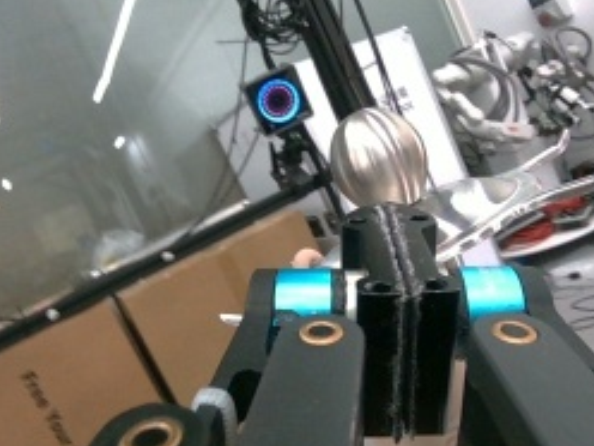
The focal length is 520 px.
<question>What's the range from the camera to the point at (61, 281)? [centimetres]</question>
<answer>262.6</answer>
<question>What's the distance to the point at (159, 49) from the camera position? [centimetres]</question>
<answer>297.9</answer>
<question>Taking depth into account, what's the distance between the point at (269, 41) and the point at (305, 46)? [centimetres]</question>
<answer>9.6</answer>
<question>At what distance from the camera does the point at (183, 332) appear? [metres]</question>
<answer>1.882</answer>
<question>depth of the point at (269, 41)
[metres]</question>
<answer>1.340</answer>
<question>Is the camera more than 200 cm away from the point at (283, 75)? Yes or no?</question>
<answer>No</answer>
